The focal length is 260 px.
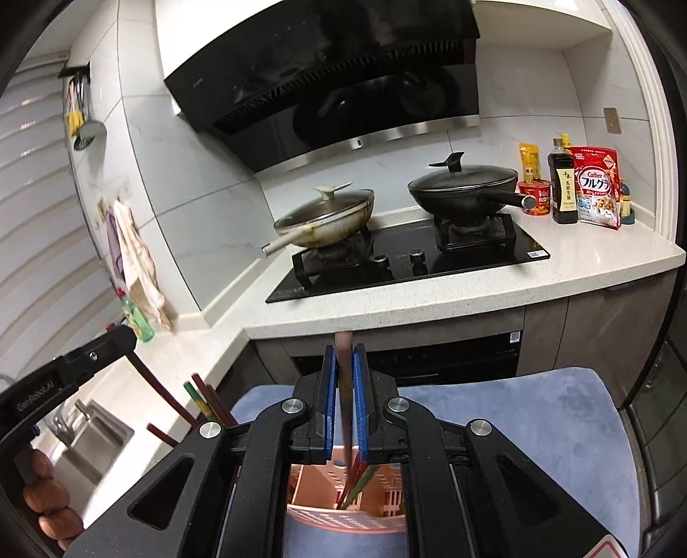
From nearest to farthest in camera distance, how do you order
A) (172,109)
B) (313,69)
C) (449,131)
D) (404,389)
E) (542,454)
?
(542,454) < (404,389) < (313,69) < (172,109) < (449,131)

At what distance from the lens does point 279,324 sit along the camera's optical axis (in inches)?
24.31

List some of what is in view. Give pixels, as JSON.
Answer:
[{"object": "cereal bag", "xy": [594, 189]}, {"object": "brown chopstick", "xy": [345, 386]}]

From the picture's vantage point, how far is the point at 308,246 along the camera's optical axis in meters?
0.75

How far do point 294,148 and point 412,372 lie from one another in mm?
836

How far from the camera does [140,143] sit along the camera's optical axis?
0.48 meters

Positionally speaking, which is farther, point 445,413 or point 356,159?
point 356,159

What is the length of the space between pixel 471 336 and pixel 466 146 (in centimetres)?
71.1

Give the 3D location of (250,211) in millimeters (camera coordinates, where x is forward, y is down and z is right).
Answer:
(979, -304, -375)

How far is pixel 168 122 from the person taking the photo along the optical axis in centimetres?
56.8

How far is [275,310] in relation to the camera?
680 mm

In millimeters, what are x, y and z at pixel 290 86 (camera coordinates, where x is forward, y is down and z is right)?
(609, -597, -163)

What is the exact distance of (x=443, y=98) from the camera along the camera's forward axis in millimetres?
651

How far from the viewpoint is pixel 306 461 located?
0.06 meters

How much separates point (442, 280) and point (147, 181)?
79.1 centimetres

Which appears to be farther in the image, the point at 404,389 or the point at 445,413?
the point at 404,389

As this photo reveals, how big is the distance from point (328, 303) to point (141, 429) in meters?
0.53

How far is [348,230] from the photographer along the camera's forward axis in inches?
28.30
